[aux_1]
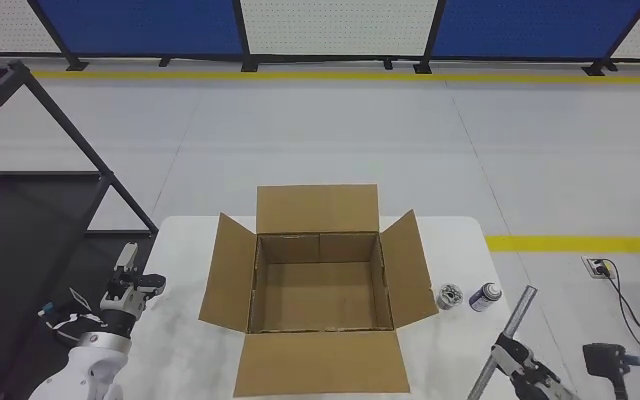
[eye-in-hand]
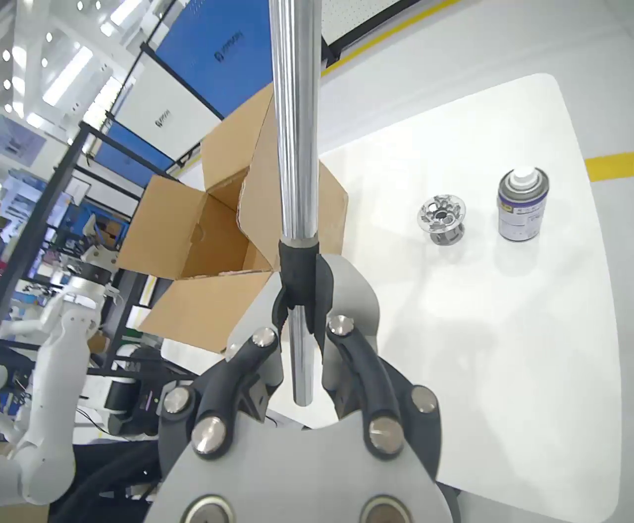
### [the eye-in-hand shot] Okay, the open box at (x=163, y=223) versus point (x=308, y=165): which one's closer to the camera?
Point (x=308, y=165).

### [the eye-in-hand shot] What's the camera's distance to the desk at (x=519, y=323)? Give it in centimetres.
Approximately 26.6cm.

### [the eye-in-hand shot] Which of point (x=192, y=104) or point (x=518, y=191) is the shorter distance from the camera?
Point (x=518, y=191).

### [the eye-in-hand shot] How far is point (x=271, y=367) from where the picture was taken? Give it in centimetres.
Approximately 8.4cm.

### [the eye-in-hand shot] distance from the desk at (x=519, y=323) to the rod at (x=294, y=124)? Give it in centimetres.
Approximately 33.1cm.

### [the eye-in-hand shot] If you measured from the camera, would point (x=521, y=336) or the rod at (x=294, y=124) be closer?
The rod at (x=294, y=124).

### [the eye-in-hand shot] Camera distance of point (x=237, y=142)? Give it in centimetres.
Approximately 49.5cm.

